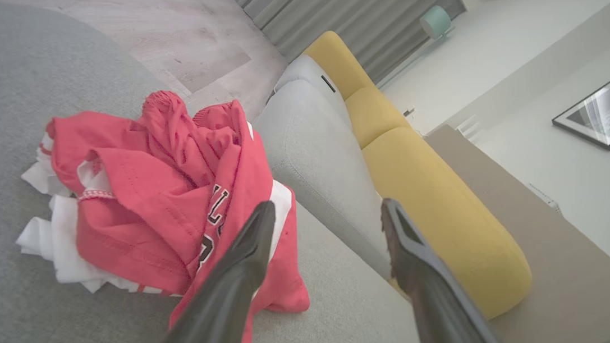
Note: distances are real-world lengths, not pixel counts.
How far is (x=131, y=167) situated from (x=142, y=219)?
0.118 feet

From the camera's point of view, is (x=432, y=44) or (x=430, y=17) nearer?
(x=430, y=17)

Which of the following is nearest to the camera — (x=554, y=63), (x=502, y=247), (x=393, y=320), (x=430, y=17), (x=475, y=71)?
(x=393, y=320)

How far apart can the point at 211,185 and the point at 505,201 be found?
53.64 inches

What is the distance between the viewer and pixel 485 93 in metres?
1.807

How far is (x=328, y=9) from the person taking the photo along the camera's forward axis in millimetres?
3361

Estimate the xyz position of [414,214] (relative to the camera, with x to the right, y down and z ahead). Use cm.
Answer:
(42.7, 16.6, 103.0)

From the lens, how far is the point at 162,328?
7.48 inches

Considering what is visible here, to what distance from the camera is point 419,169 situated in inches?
48.41

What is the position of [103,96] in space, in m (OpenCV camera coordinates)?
(-0.207, -0.077, 0.296)

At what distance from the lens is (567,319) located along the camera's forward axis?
0.718 m

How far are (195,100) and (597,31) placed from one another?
244.9 cm

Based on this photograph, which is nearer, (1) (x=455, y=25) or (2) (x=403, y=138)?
(2) (x=403, y=138)

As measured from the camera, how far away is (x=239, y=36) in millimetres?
2469

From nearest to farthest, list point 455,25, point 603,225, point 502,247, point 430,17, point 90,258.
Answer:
point 90,258
point 502,247
point 603,225
point 430,17
point 455,25

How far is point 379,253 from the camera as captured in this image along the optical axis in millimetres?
809

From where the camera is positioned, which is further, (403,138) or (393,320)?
(403,138)

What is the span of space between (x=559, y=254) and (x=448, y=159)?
33.64 inches

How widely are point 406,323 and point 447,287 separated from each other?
540mm

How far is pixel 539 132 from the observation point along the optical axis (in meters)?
1.568

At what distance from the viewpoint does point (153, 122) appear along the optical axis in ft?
0.755

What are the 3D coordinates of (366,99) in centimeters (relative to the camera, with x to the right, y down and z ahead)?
(54.2, -62.8, 239.9)

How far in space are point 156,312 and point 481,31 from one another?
3.298m
